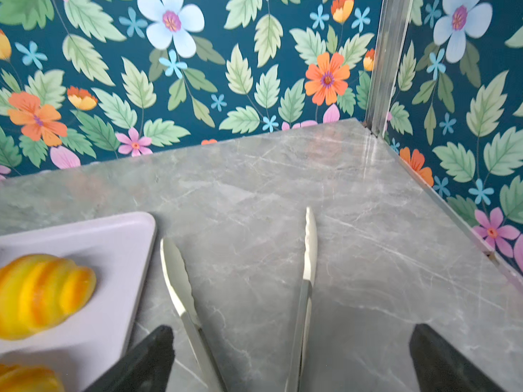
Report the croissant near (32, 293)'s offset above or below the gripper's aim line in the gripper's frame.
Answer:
You'd move 7.4 cm down.
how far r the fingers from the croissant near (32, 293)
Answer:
It's 25.0 cm.
